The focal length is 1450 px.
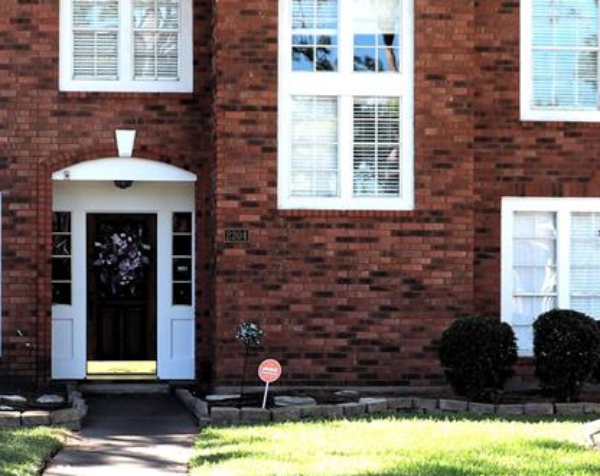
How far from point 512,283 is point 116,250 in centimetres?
508

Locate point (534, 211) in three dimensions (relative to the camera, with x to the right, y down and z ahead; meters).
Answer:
(2.95, -0.35, 18.58)

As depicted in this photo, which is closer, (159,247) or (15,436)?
(15,436)

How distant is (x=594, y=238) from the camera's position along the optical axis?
1874 centimetres

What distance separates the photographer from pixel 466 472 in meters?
11.7

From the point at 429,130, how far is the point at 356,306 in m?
2.26

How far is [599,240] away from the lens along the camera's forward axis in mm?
18745

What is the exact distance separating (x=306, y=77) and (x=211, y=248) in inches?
94.7

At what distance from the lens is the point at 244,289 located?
55.9 feet

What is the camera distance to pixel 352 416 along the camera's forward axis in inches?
609

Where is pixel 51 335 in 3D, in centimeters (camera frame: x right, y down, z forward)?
(-308, 121, 1793)

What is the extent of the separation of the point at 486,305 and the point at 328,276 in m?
2.36

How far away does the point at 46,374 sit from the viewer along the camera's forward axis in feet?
58.6

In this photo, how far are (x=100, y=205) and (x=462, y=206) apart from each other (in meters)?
4.58

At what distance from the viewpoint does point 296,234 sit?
1719cm

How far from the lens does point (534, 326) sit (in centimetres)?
1685

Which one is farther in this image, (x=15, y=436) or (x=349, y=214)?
(x=349, y=214)

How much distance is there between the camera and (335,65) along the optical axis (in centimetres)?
1731

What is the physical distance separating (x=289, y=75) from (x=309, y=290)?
255 cm

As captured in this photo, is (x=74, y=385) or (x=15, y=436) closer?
(x=15, y=436)

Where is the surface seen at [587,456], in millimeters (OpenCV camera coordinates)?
(2408, 1823, 12589)
